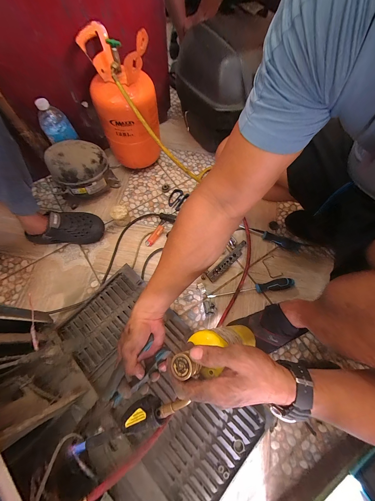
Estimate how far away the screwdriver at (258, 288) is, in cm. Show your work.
Opposite edges: (207, 295), (294, 282)
True span parallel to the image plane ≈ 26.2 cm
Span in pixels = sqrt((294 - 207)^2 + (295 - 282)^2) = 88 px
Focal length ≈ 200 px
Distance from the camera = focal length * true span / span in pixels = 200 * 26.2 / 88 = 59.5 cm
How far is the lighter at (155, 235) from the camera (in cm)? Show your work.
Opposite edges: (163, 225), (146, 246)
True span parallel to the image plane ≈ 8.8 cm
Span in pixels = sqrt((163 - 146)^2 + (246 - 225)^2) = 27 px
Distance from the camera = focal length * true span / span in pixels = 200 * 8.8 / 27 = 65.2 cm
